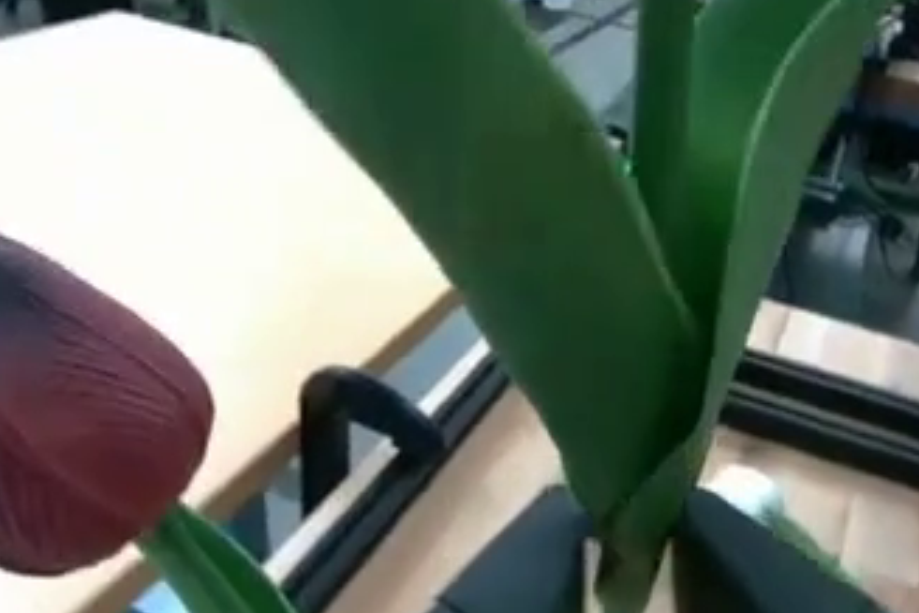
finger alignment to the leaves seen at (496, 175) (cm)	1.5 to the left, 4.5 up
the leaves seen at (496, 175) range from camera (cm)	7.9
